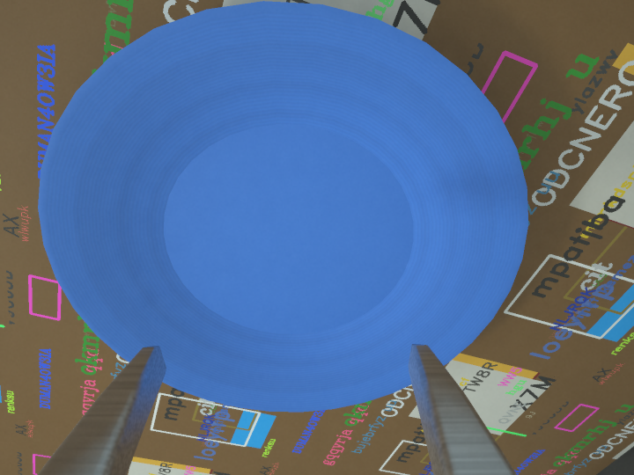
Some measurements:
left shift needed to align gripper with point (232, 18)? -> Yep
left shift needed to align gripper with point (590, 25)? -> Nope
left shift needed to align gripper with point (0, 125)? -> Yep
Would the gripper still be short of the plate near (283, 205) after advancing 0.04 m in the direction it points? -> Yep
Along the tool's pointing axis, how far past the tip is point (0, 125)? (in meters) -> 0.086 m
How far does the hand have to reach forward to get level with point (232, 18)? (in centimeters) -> 6.6 cm
